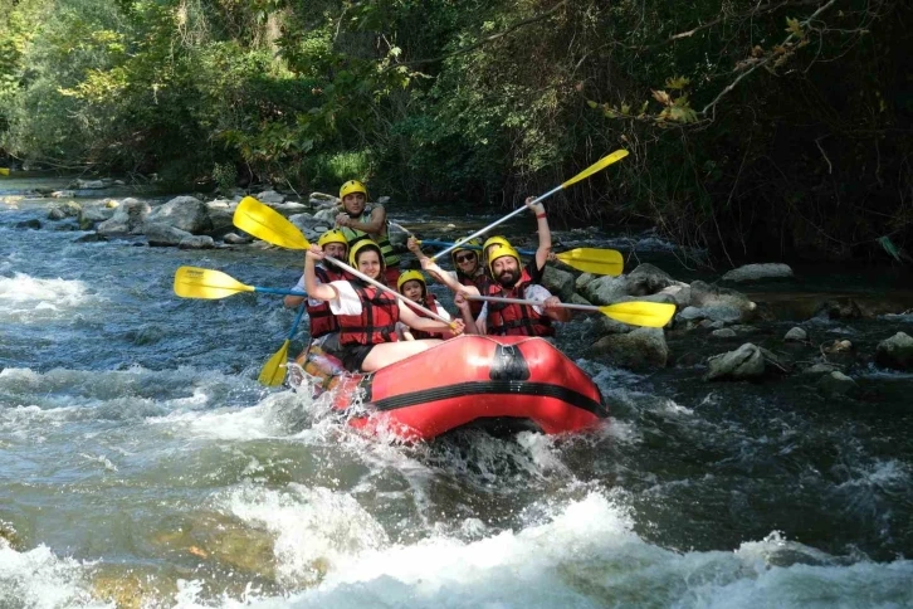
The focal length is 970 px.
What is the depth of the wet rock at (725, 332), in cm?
669.1
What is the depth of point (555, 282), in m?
8.297
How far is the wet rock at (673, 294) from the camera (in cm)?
755.5
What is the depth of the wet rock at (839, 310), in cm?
702.3
